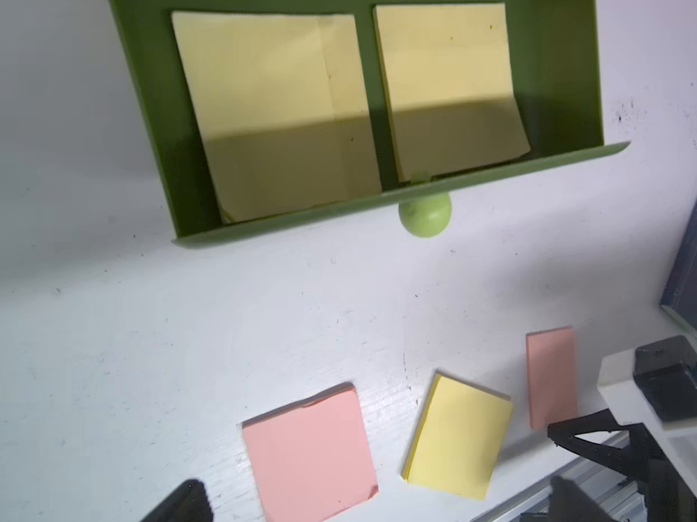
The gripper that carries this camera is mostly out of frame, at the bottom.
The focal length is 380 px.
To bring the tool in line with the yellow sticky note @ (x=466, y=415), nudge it right.
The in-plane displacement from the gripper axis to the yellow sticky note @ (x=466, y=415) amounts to 2.4 inches to the right and 5.2 inches down.
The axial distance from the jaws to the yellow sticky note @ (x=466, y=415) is 6.3 inches.
